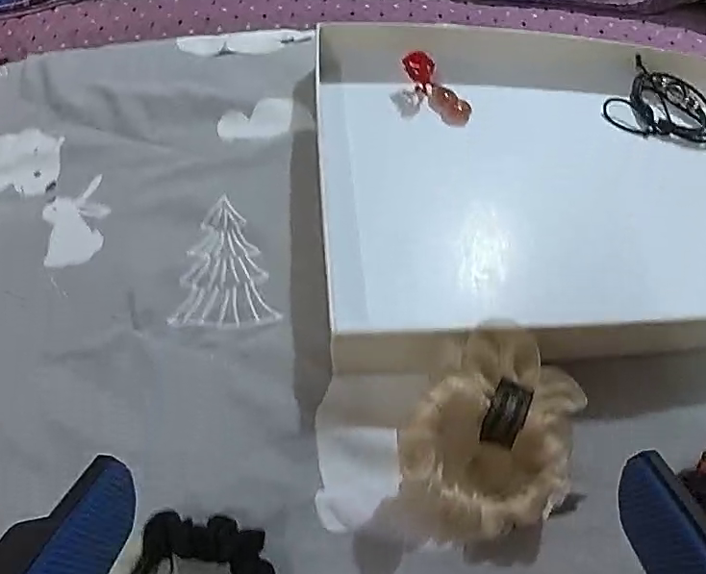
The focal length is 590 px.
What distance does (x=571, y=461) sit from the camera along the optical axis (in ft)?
0.773

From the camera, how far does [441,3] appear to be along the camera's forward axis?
39.55 inches

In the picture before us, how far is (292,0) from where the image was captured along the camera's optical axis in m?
1.001

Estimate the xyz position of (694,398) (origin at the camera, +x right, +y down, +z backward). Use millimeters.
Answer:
(166, 54, -253)

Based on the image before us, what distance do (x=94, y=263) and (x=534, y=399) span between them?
8.75 inches

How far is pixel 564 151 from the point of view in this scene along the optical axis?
0.353 metres

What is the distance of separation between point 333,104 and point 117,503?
312mm

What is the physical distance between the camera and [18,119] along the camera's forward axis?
361 millimetres

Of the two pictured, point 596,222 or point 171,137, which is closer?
point 596,222

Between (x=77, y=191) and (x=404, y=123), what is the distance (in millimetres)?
202

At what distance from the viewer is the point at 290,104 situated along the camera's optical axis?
36.6 centimetres

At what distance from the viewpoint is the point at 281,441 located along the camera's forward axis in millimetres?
238

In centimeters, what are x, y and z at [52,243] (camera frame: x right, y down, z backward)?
(-16.4, -2.4, -29.5)

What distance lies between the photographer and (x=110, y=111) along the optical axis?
14.22 inches

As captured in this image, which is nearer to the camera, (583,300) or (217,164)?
(583,300)

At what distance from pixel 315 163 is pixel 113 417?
178 mm

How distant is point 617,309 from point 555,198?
0.078m

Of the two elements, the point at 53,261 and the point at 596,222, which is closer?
the point at 53,261

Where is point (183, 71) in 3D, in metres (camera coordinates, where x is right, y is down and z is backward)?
(-0.120, -0.152, -0.389)

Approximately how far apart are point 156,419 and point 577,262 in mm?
223

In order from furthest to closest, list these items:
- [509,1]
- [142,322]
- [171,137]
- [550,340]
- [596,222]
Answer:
1. [509,1]
2. [171,137]
3. [596,222]
4. [142,322]
5. [550,340]

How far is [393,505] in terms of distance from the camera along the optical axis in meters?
0.224

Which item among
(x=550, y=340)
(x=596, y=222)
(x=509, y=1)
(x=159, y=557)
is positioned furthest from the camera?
(x=509, y=1)
